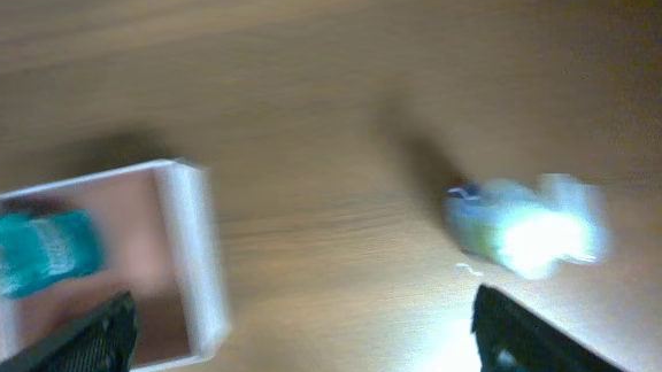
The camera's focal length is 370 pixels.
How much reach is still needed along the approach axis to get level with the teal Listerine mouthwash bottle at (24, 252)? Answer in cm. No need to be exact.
19
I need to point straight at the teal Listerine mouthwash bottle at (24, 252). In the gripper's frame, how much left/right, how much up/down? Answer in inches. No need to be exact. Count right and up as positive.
(-9, -5)
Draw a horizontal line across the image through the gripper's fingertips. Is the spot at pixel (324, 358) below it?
yes
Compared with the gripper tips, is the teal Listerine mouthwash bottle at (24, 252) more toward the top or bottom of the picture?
top
